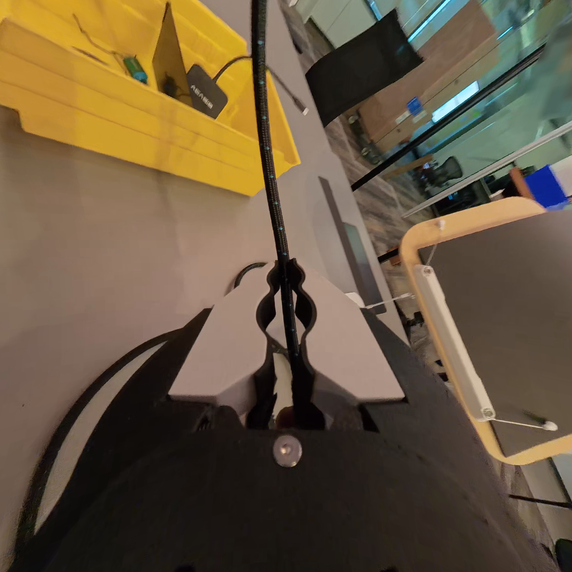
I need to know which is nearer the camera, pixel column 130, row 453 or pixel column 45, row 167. pixel column 130, row 453
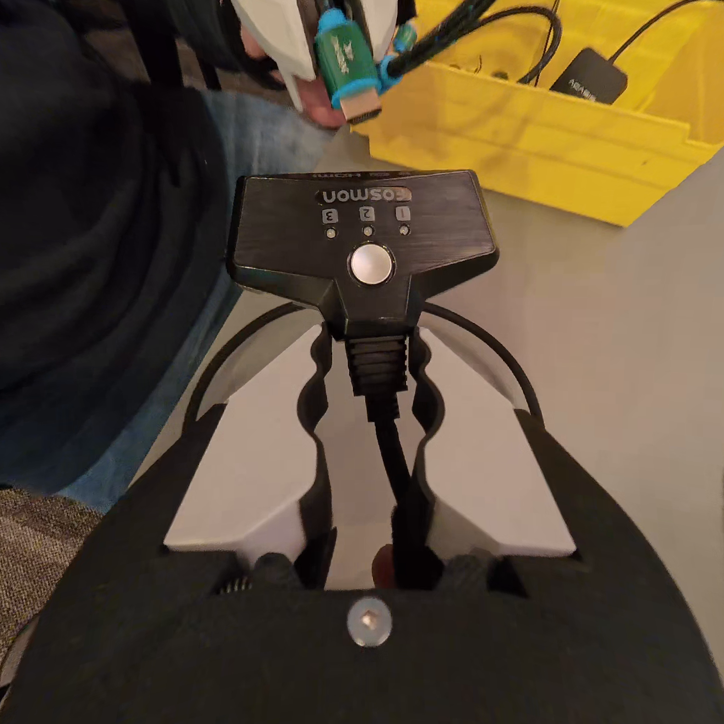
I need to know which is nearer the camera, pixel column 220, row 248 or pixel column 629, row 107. pixel column 220, row 248
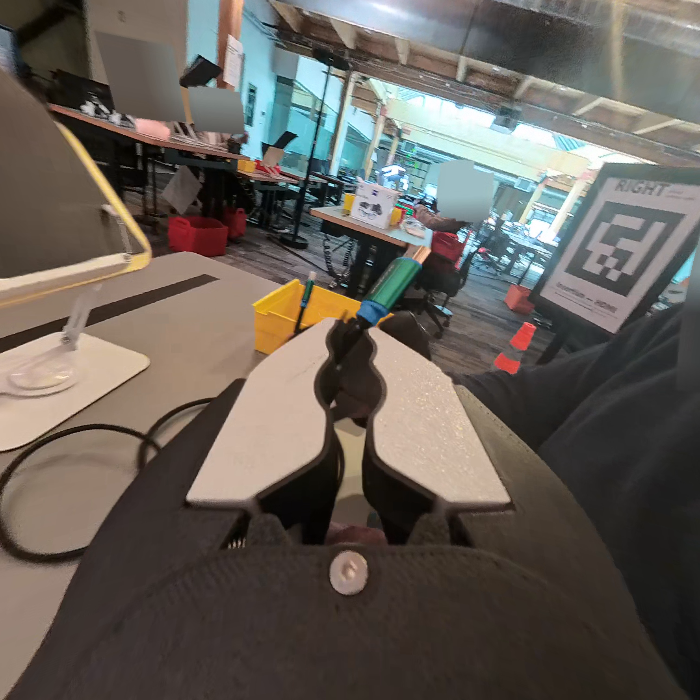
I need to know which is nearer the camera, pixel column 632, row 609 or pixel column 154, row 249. pixel column 632, row 609
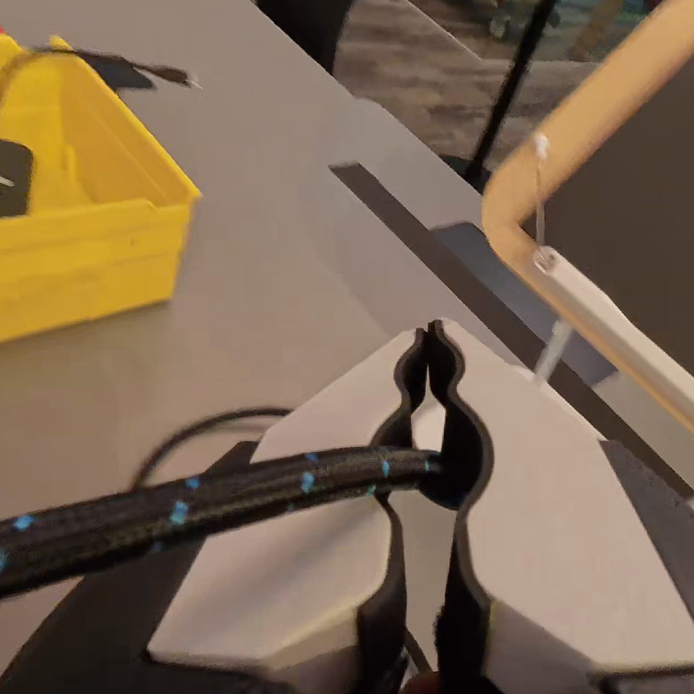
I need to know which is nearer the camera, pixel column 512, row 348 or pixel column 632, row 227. pixel column 632, row 227
